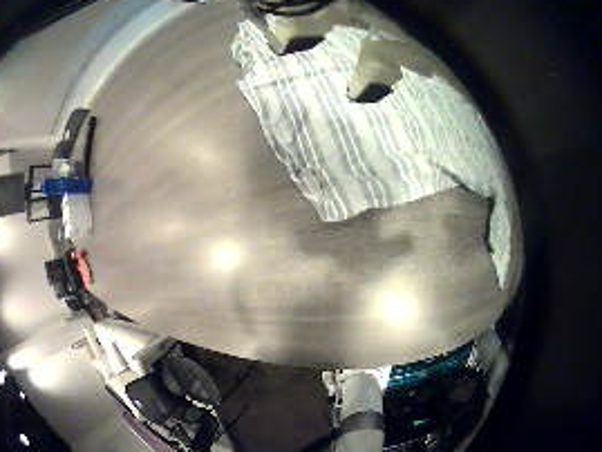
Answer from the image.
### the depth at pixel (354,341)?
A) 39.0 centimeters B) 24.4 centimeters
B)

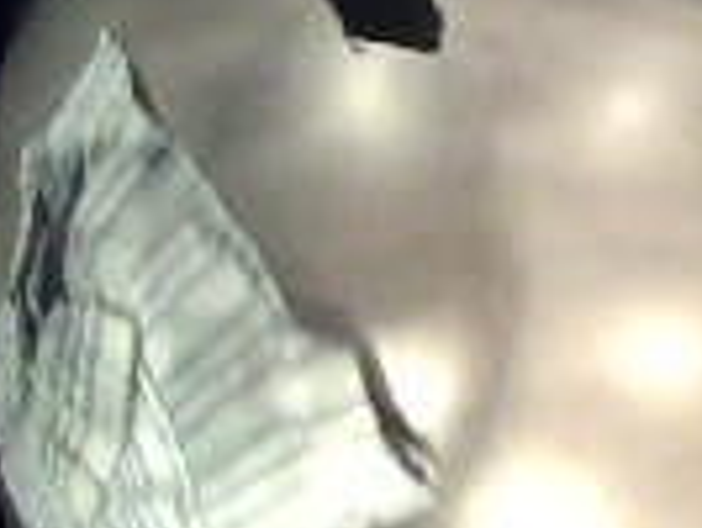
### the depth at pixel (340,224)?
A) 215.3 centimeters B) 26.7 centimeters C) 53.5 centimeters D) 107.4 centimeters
B)

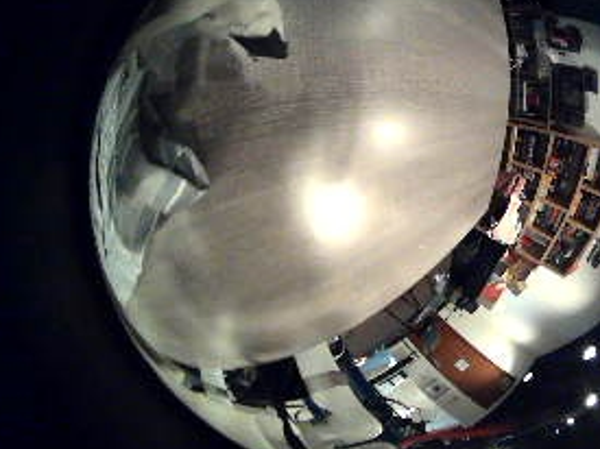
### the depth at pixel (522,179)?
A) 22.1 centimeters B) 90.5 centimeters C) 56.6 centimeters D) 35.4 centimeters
D)

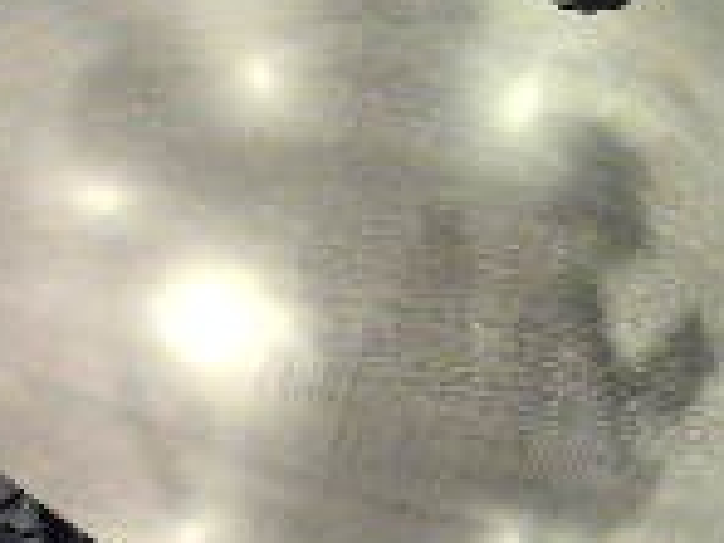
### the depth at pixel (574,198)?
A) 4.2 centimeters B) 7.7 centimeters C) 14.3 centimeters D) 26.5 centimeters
C)

